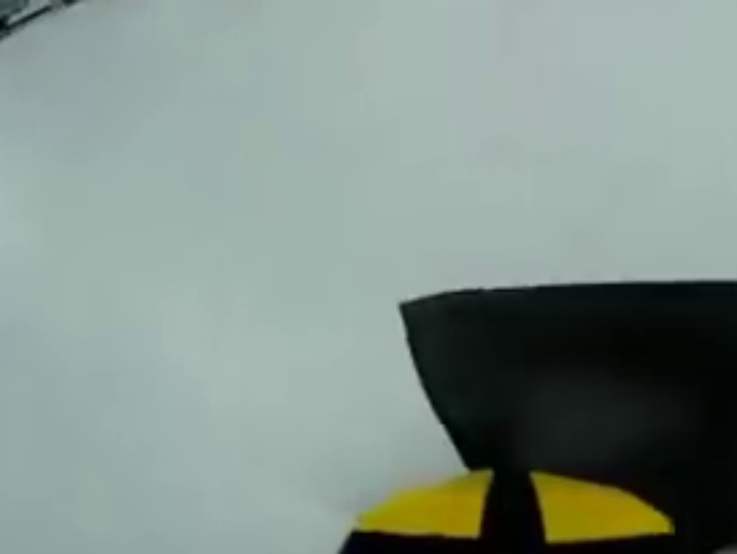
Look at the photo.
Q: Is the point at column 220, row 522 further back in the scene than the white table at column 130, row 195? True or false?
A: false
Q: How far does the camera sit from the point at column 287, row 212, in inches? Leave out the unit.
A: 11.9
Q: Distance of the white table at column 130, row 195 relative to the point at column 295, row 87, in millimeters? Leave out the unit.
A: 164
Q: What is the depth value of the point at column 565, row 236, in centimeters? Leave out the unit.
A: 25.3
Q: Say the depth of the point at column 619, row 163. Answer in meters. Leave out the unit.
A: 0.293
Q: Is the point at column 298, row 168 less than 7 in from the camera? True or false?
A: false
